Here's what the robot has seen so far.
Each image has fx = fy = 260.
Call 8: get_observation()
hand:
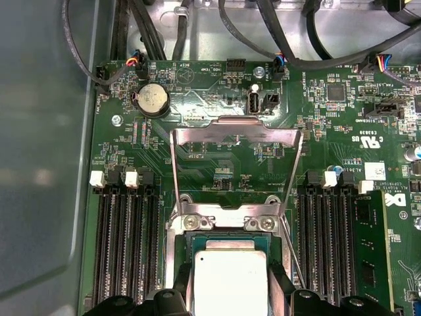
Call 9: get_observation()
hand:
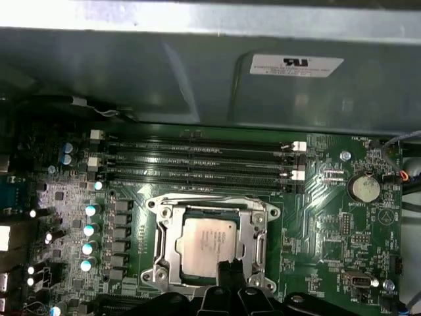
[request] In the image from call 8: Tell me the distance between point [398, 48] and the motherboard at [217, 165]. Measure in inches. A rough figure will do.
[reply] 6
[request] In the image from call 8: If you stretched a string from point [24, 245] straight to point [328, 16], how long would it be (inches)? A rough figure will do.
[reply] 10
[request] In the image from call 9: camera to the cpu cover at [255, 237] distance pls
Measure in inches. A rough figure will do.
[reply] 8
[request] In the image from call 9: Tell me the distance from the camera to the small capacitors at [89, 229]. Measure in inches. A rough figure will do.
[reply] 8
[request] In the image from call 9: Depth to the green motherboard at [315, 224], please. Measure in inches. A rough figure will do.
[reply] 8
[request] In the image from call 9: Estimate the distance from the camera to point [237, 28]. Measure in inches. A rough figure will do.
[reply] 2
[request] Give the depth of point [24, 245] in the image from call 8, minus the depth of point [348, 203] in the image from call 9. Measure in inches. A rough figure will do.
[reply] -3
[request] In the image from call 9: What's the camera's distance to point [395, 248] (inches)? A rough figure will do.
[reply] 8
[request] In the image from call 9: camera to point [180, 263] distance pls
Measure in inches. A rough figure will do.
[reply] 8
